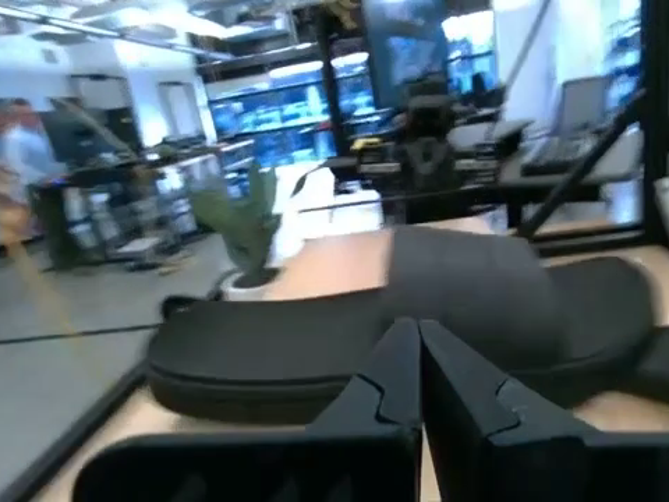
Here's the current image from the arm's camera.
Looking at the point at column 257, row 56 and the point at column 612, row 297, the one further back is the point at column 257, row 56.
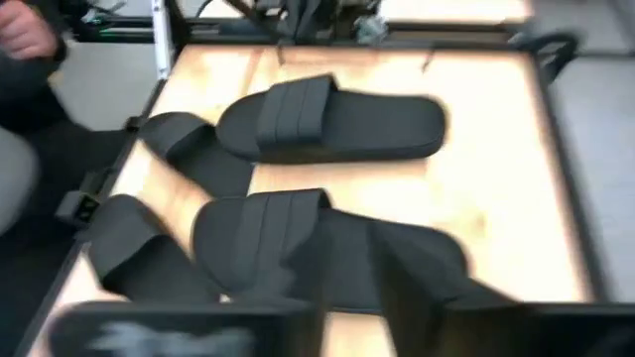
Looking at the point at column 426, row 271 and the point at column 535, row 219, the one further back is the point at column 535, row 219.
